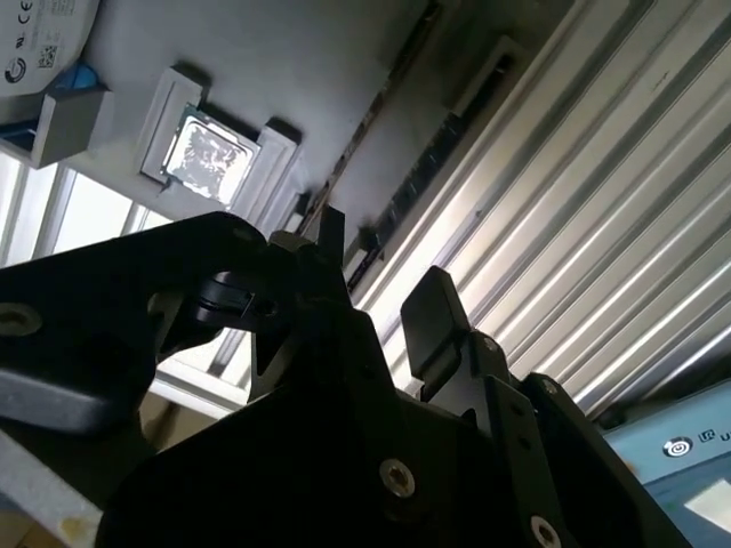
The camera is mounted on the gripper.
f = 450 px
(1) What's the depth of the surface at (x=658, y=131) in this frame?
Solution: I'd estimate 0.22 meters.
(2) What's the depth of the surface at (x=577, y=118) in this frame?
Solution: I'd estimate 0.22 meters.
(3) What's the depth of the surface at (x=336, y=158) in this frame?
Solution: I'd estimate 0.22 meters.
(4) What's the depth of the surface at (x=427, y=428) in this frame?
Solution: I'd estimate 0.08 meters.
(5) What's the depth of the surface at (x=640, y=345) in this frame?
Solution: I'd estimate 0.28 meters.
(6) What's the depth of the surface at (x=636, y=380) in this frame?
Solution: I'd estimate 0.30 meters.
